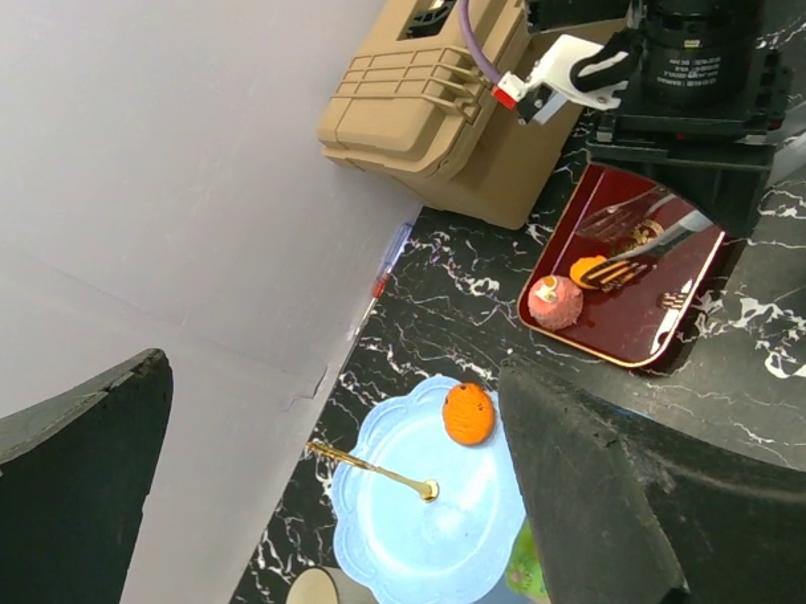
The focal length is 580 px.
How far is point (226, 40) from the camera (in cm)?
69.3
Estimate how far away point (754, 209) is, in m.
0.362
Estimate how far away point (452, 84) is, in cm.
55.5
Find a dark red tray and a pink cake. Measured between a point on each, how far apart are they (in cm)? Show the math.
Dark red tray: pixel (623, 331), depth ≈ 54.4 cm
Pink cake: pixel (553, 296), depth ≈ 58.0 cm
Gap in the image plane ≈ 6.4 cm
Depth gap = 58.0 − 54.4 = 3.6 cm
Straight-line distance = √(gap in the image plane² + depth gap²) = √(6.4² + 3.6²) = 7.3 cm
